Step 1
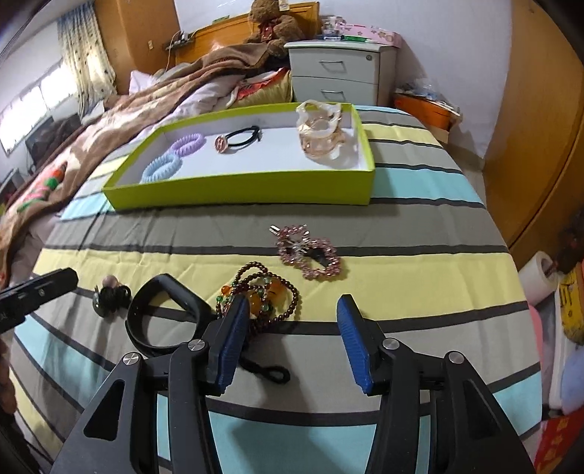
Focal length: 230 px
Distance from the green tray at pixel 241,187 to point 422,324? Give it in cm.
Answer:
15.6
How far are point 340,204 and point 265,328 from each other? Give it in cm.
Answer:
10.8
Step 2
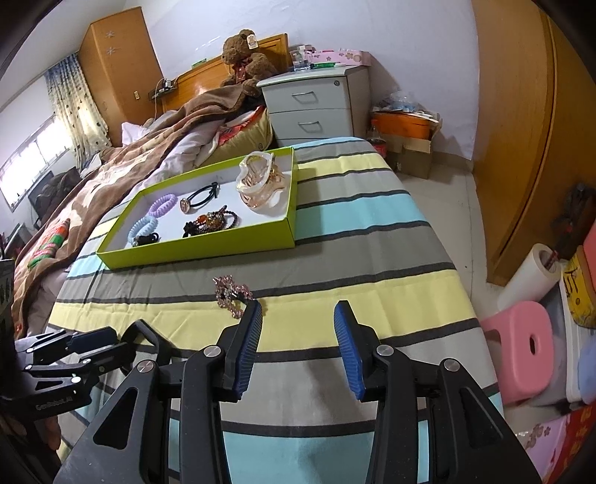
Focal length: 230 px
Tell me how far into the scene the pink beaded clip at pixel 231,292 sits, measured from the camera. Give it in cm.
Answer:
17.4
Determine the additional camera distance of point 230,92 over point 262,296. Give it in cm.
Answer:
76.7
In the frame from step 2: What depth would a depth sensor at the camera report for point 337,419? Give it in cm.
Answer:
10.5
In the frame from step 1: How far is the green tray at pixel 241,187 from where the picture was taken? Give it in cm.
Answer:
17.0
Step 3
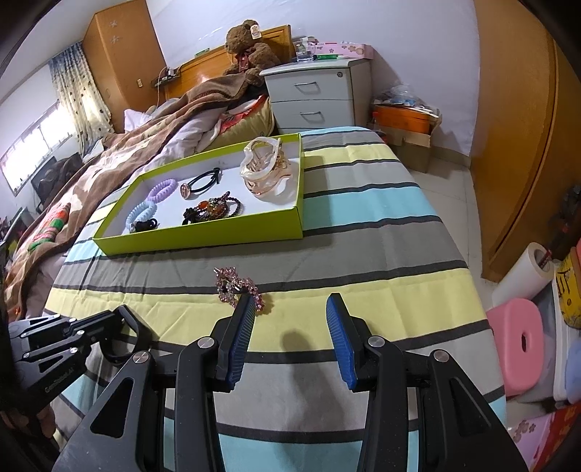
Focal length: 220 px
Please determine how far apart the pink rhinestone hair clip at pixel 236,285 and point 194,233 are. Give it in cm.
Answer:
6.6
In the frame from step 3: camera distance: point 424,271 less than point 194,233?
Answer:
Yes.
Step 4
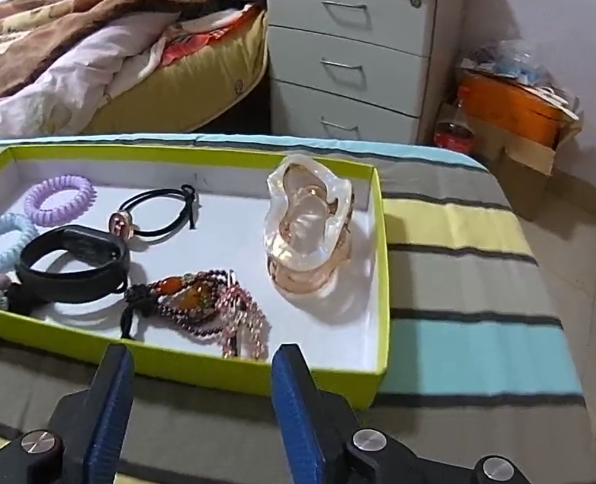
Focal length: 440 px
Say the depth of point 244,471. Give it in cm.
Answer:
16.4
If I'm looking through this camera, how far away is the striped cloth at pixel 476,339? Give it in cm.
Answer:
22.0
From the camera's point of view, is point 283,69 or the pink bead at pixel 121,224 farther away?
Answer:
point 283,69
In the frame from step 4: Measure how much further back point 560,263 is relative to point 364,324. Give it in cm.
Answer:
77.9
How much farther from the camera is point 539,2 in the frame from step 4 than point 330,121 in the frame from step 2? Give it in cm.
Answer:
12.7
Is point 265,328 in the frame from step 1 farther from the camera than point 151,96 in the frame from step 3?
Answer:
No.
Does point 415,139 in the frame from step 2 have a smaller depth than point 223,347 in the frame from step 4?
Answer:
No.
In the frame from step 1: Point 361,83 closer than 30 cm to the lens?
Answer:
No.
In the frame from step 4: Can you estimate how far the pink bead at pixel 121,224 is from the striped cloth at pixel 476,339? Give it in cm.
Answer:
21.1
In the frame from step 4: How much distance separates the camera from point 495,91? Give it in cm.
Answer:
98.2
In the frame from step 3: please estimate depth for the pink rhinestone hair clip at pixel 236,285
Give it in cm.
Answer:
15.5
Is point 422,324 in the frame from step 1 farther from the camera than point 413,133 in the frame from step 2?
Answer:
No.
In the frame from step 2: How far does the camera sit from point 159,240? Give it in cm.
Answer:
25.3
